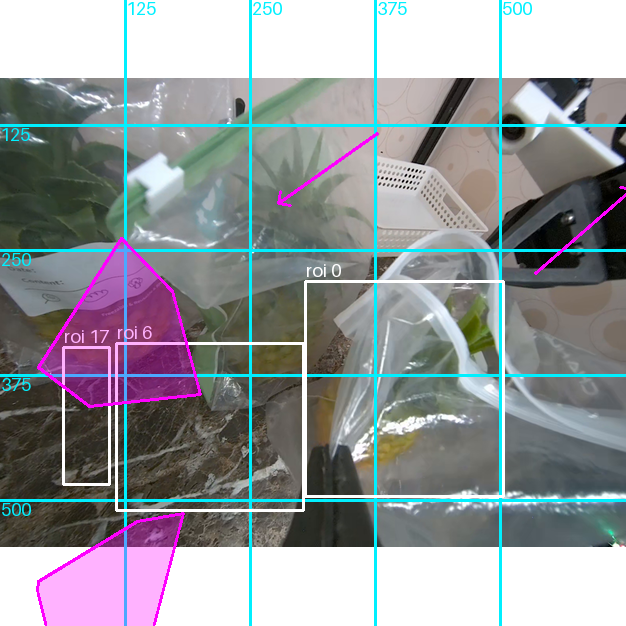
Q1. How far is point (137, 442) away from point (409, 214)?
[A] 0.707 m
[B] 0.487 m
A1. A

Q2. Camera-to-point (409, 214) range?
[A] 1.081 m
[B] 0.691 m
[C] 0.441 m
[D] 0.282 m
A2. B

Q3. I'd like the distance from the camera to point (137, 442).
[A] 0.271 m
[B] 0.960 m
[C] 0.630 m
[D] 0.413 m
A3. A

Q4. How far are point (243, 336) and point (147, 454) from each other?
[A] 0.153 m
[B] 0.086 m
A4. A

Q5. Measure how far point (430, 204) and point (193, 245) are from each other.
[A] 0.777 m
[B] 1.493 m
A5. A

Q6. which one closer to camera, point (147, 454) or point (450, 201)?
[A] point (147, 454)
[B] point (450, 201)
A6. A

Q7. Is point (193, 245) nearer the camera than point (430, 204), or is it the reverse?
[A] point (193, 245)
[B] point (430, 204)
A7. A

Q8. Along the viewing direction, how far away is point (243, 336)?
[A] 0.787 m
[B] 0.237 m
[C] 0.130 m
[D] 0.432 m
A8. B

